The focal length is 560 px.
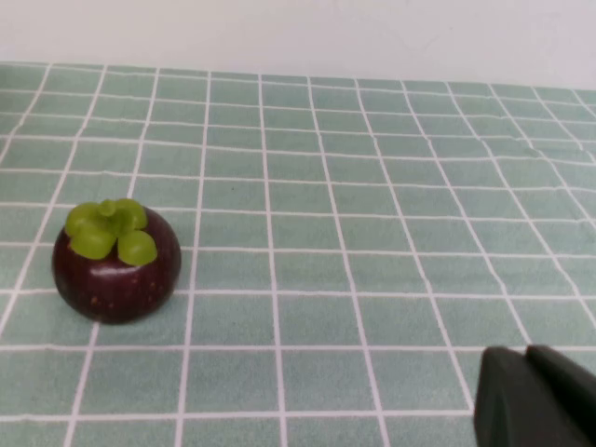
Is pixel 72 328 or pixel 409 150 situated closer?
pixel 72 328

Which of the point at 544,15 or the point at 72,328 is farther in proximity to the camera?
the point at 544,15

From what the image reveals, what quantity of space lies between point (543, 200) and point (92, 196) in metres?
0.34

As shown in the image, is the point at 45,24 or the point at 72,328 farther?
the point at 45,24

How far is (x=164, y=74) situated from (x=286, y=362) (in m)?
0.34

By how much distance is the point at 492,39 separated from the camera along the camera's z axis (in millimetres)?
563

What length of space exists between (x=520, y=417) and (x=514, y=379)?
13mm

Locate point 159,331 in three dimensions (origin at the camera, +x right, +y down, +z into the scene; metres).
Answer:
(-0.075, 0.052, 0.311)

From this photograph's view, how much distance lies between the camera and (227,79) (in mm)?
548

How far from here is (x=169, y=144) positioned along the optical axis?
17.83 inches

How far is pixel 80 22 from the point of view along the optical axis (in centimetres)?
51.6

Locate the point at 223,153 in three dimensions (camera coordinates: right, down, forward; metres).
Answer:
(-0.059, -0.066, 0.452)

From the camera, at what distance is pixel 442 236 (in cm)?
40.3

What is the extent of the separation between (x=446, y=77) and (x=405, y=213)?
0.24m

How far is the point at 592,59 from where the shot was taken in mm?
588

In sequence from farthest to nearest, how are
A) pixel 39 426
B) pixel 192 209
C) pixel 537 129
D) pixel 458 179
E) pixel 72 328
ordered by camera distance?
1. pixel 537 129
2. pixel 458 179
3. pixel 192 209
4. pixel 72 328
5. pixel 39 426

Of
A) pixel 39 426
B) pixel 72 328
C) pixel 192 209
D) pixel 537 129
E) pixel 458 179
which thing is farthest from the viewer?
pixel 537 129

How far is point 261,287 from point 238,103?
231 mm

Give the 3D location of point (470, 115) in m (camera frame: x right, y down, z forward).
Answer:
(0.168, -0.115, 0.546)

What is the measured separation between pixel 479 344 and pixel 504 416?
0.816 ft

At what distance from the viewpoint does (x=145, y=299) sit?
0.29 meters

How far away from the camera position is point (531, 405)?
89 millimetres

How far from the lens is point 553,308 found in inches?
14.12
